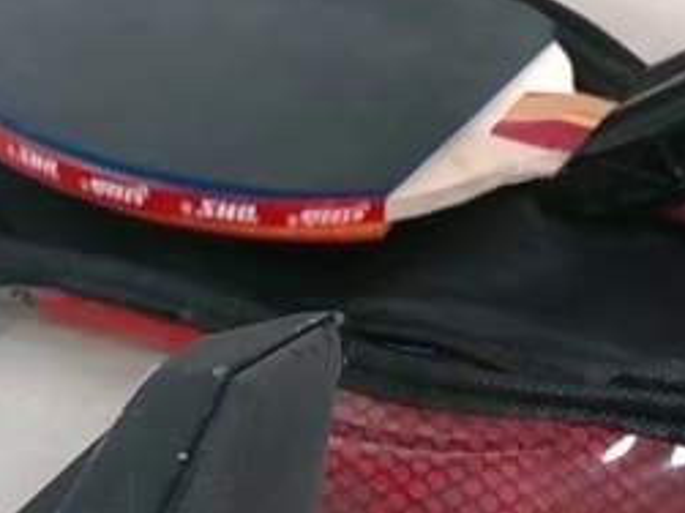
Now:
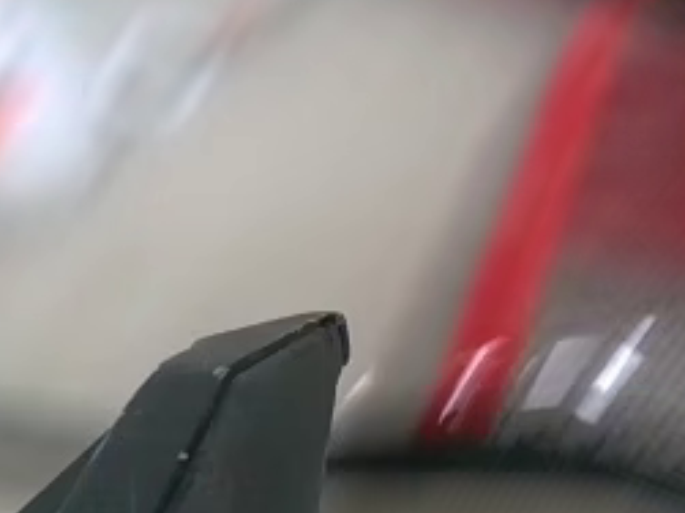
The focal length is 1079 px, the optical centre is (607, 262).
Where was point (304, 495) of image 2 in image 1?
on the gripper
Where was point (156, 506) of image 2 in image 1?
on the gripper
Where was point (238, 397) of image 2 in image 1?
on the gripper
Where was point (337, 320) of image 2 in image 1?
on the gripper
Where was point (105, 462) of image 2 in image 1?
on the gripper
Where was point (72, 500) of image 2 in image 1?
on the gripper
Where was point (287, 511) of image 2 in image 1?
on the gripper
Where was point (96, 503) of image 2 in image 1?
on the gripper
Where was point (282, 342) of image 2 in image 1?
on the gripper
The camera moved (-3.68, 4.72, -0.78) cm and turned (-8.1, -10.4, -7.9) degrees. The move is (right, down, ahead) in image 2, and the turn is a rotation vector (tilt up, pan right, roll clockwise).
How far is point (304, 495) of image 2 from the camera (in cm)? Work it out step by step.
In image 1: it moves with the camera, so can't triangulate
Estimated depth ≈ 8.8 cm
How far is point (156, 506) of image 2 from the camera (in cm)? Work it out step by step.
In image 1: it moves with the camera, so can't triangulate
Estimated depth ≈ 6.5 cm
